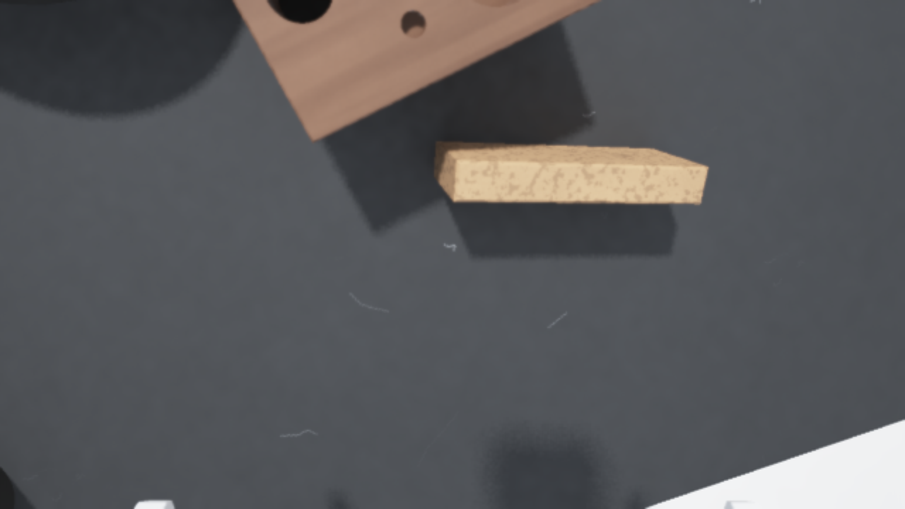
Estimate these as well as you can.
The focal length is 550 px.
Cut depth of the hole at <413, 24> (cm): 0.4 centimetres
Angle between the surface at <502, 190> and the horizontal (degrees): 0 deg
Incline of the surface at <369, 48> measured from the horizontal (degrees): 0 deg
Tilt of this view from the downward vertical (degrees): 24 deg
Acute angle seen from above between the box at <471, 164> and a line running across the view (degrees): 4 deg
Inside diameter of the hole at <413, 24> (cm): 0.6 centimetres
